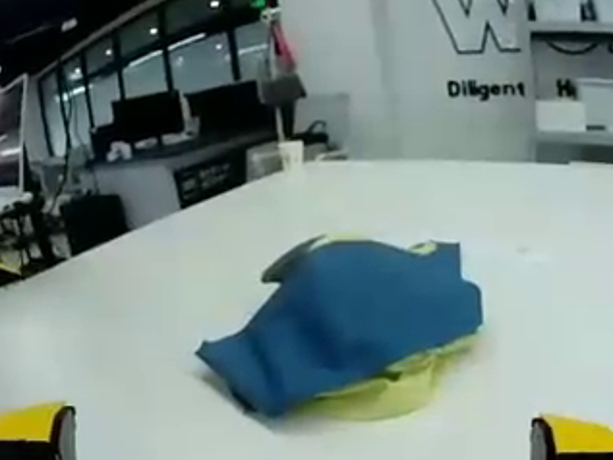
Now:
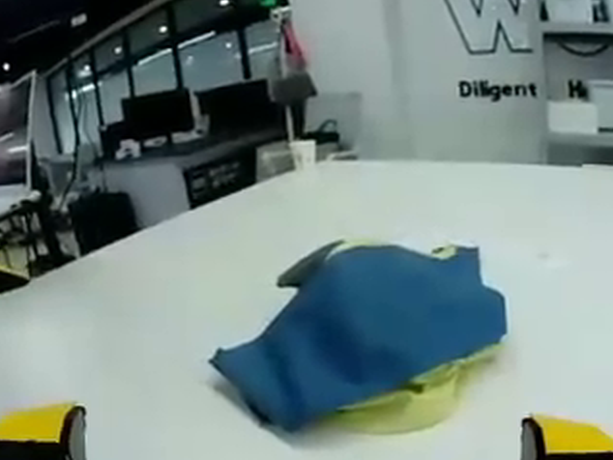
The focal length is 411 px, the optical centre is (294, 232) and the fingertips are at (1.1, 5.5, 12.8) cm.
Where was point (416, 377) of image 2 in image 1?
[392, 365]
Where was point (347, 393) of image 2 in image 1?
[325, 381]
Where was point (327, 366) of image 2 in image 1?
[308, 356]
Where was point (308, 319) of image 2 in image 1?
[289, 312]
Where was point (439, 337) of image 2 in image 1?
[417, 328]
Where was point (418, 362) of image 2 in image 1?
[394, 351]
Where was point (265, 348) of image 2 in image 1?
[249, 340]
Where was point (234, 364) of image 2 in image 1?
[219, 355]
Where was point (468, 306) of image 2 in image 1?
[446, 298]
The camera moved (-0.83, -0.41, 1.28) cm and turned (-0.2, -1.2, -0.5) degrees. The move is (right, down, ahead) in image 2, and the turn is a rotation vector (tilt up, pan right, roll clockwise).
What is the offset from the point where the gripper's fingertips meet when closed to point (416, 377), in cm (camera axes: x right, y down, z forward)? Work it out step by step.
Same point in image 1: (392, 365)
Lens distortion: too large to triangulate
Estimated depth ≈ 25.0 cm
Right of the camera ≈ 8.0 cm
Down from the camera ≈ 9.6 cm
From the fingertips = (right, down, depth) - fingertips = (8.0, 9.6, 25.0) - (1.1, 5.5, 12.8) = (6.9, 4.1, 12.2) cm
Would the fingertips close on that exact spot? no
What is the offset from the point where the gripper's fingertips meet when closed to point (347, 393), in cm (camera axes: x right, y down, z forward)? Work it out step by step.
Same point in image 1: (325, 381)
Lens distortion: too large to triangulate
Estimated depth ≈ 25.0 cm
Right of the camera ≈ 3.4 cm
Down from the camera ≈ 10.4 cm
From the fingertips = (right, down, depth) - fingertips = (3.4, 10.4, 25.0) - (1.1, 5.5, 12.8) = (2.3, 4.9, 12.2) cm
Would the fingertips close on that exact spot? no
